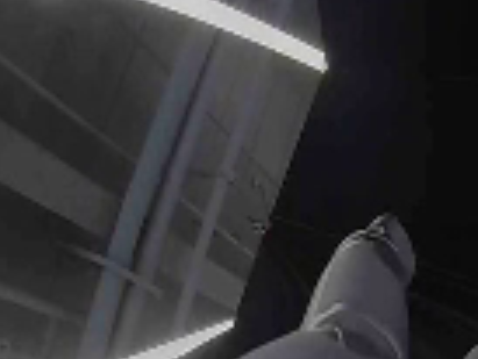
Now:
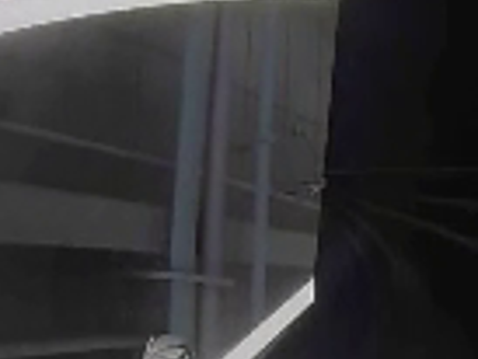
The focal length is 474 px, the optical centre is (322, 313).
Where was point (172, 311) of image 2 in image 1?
[97, 297]
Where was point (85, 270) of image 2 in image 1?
[25, 223]
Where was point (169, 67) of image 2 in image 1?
[155, 71]
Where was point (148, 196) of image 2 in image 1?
[104, 181]
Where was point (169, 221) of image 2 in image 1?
[117, 211]
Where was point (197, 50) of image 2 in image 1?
[185, 66]
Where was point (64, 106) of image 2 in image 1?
[51, 62]
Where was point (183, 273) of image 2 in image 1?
[117, 265]
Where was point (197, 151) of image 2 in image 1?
[159, 159]
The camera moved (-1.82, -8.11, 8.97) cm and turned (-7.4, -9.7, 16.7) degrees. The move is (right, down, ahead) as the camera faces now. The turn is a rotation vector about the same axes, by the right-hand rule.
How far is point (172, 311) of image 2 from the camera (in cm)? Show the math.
Same point in image 1: (97, 297)
Lens distortion: too large to triangulate
Depth ≈ 268.1 cm
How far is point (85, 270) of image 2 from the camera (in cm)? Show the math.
Same point in image 1: (25, 223)
Lens distortion: too large to triangulate
Depth ≈ 231.0 cm
